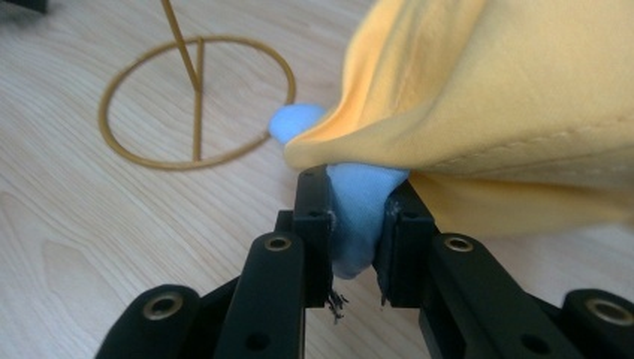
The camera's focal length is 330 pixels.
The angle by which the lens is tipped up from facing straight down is 34°.
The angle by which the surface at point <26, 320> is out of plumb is 90°.
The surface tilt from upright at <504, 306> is 53°.
